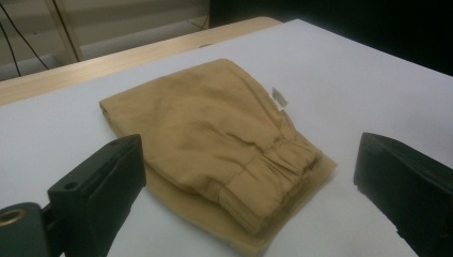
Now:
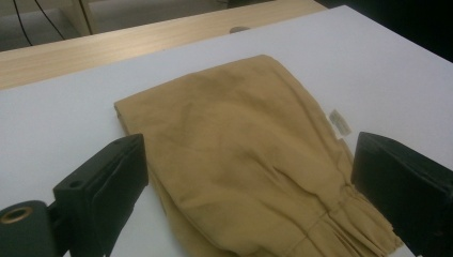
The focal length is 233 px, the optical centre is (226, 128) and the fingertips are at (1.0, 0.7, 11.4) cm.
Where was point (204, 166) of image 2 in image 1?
[171, 138]
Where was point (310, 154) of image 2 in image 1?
[256, 123]
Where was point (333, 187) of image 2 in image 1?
[267, 136]
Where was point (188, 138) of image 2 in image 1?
[159, 121]
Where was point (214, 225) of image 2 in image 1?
[175, 171]
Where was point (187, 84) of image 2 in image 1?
[158, 84]
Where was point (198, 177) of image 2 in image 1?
[166, 145]
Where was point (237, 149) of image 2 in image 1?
[196, 123]
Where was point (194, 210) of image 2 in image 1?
[161, 162]
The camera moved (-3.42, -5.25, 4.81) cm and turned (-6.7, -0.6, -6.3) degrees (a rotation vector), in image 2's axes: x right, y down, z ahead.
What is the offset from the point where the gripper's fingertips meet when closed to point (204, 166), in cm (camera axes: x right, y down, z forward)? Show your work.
In image 1: (171, 138)
Lens distortion: small
Corrected for the turn = (171, 138) rotated by (6.7, 0.6, 6.3) degrees = (174, 105)
Parallax in y = 105 - 166 = -61 px
Pixels from centre = 105 - 128 = -23 px
Depth = (focal length * move down - pixels from centre * move ahead) / parallax = (233 * (-5.25) - (-23) * 4.81) / (-61) = (-1223.25 - (-110.63)) / (-61) = -1112.62 / (-61) = 18.2 cm
Right of the camera = (x - centre x) * depth / focal length = (204 - 226) * 18.2 / 233 = -1.7 cm
Down from the camera = (y - centre y) * depth / focal length = (166 - 128) * 18.2 / 233 = 3.0 cm
From the fingertips = (right, down, depth) - fingertips = (-1.7, 3.0, 18.2) - (1.0, 0.7, 11.4) = (-2.7, 2.3, 6.8) cm
Would the fingertips close on that exact spot? no
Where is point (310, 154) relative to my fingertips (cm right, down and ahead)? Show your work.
In image 1: (256, 123)
Lens distortion: small
Corrected for the turn = (256, 123) rotated by (6.7, 0.6, 6.3) degrees = (261, 99)
Parallax in y = 99 - 154 = -55 px
Pixels from centre = 99 - 128 = -29 px
Depth = (focal length * move down - pixels from centre * move ahead) / parallax = (233 * (-5.25) - (-29) * 4.81) / (-55) = (-1223.25 - (-139.49)) / (-55) = -1083.76 / (-55) = 19.7 cm
Right of the camera = (x - centre x) * depth / focal length = (310 - 226) * 19.7 / 233 = 7.1 cm
Down from the camera = (y - centre y) * depth / focal length = (154 - 128) * 19.7 / 233 = 2.2 cm
From the fingertips = (right, down, depth) - fingertips = (7.1, 2.2, 19.7) - (1.0, 0.7, 11.4) = (6.1, 1.5, 8.3) cm
Would the fingertips close on that exact spot? no
